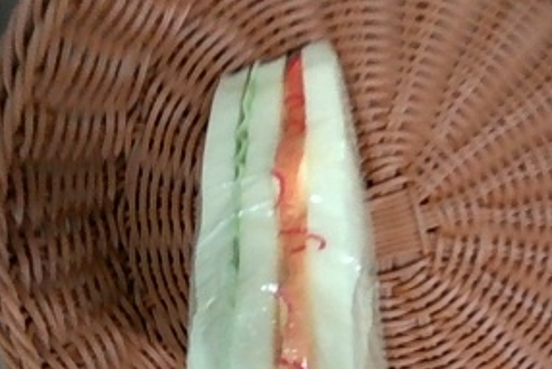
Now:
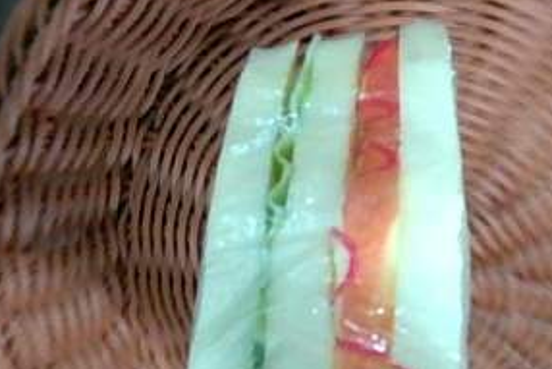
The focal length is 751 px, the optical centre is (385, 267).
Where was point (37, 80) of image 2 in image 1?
[37, 71]
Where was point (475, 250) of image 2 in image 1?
[441, 185]
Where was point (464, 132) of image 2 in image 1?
[415, 80]
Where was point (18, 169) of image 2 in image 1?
[24, 157]
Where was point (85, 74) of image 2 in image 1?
[78, 67]
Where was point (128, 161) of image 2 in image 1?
[121, 152]
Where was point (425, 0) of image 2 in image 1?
out of view
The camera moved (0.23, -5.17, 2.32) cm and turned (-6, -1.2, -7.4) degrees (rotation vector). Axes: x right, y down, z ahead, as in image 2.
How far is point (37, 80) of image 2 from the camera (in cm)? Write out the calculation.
Match in image 1: (37, 71)
Lens distortion: small
With the camera's turn undone = (37, 71) rotated by (6, 1.2, 7.4) degrees = (77, -57)
Shift in y = -57 - 80 = -137 px
Pixels from centre = -57 - 267 = -324 px
Depth = (focal length · move down - pixels from centre · move ahead) / shift = (751 · (-5.17) - (-324) · 2.32) / (-137) = (-3882.67 - (-751.68)) / (-137) = -3130.99 / (-137) = 22.9 cm
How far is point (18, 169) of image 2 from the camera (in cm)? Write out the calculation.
Match in image 1: (24, 157)
Lens distortion: small
With the camera's turn undone = (24, 157) rotated by (6, 1.2, 7.4) degrees = (57, 31)
Shift in y = 31 - 169 = -138 px
Pixels from centre = 31 - 267 = -236 px
Depth = (focal length · move down - pixels from centre · move ahead) / shift = (751 · (-5.17) - (-236) · 2.32) / (-138) = (-3882.67 - (-547.52)) / (-138) = -3335.15 / (-138) = 24.2 cm
